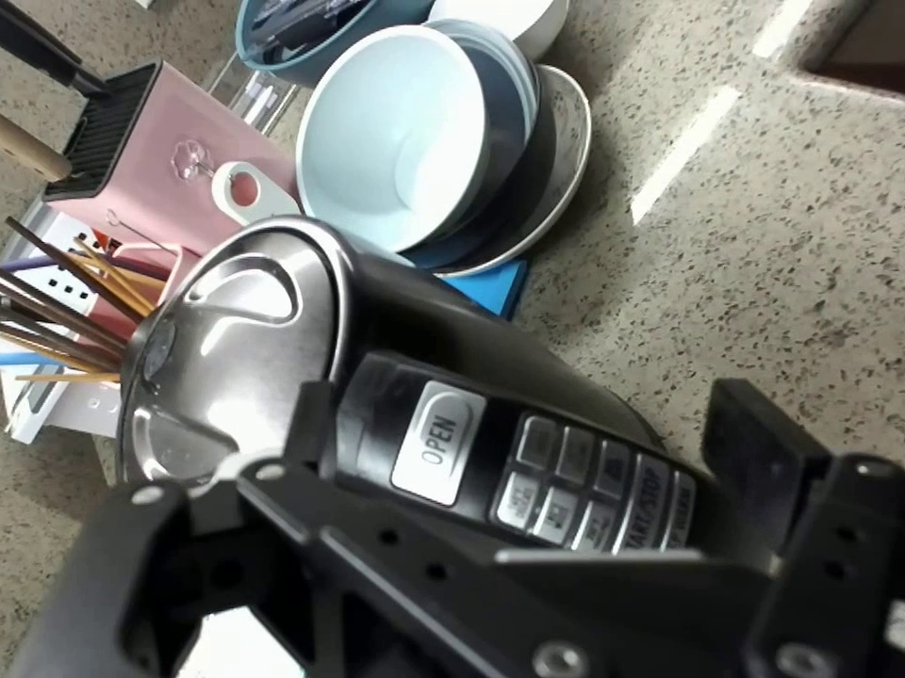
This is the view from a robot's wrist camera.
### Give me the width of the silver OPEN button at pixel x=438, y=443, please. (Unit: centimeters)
1.7

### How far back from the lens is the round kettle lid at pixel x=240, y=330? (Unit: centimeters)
22.0

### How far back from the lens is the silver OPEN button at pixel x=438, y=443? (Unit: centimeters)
17.7

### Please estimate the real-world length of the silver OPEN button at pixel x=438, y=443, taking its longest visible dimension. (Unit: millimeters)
29

